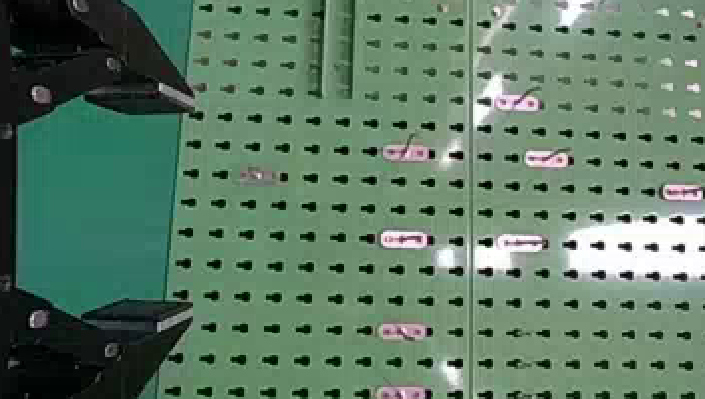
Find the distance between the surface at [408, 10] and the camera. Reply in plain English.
Looks like 86.1 cm.
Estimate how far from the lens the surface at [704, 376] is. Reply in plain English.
About 76.2 cm.
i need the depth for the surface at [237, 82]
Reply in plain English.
The camera is 84.2 cm from the surface at [237, 82].
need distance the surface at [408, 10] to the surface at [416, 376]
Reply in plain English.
Estimated: 70.7 cm.
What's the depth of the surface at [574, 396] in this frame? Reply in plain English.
Roughly 77.0 cm from the viewpoint.
